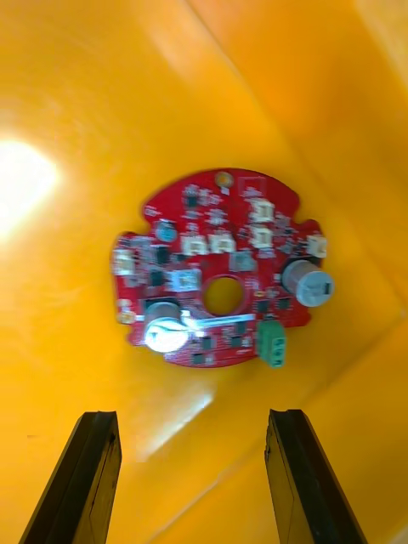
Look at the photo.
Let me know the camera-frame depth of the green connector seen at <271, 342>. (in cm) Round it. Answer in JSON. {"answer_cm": 14}
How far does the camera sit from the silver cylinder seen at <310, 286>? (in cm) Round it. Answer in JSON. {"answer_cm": 13}
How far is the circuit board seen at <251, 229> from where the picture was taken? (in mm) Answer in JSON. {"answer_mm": 136}
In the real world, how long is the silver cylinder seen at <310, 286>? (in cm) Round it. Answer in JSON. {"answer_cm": 2}
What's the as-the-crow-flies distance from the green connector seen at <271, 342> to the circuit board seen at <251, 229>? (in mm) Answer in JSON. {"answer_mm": 49}
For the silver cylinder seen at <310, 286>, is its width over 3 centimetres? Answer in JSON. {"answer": false}
